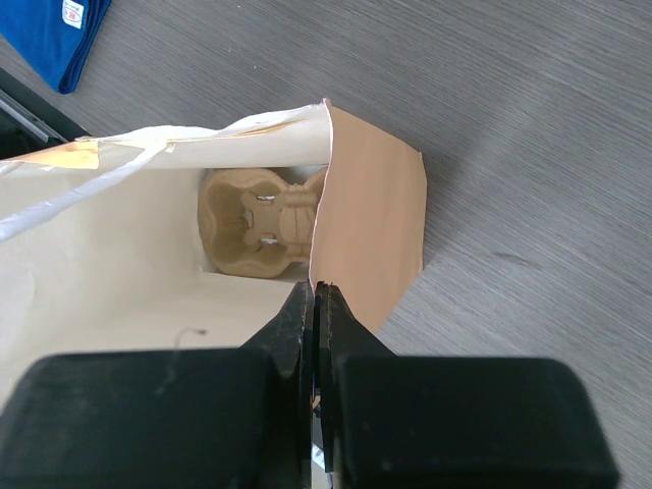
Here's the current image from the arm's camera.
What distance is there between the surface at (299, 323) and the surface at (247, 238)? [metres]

~0.316 m

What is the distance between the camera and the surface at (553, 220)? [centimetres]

~33.1 cm

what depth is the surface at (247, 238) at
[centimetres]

~40.6 cm

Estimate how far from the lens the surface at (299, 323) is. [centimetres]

~10.0 cm

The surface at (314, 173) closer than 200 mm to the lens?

no

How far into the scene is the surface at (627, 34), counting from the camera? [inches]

~11.4 in

